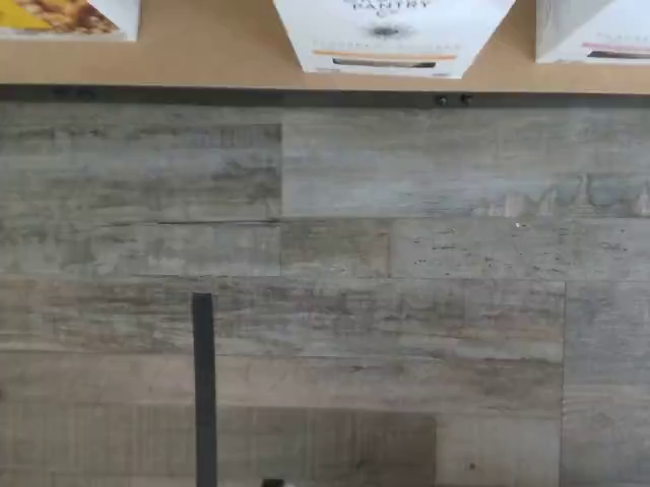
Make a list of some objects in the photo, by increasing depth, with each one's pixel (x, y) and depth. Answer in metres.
- white cardboard box: [409, 38], 0.359 m
- white cardboard box: [600, 31], 0.365 m

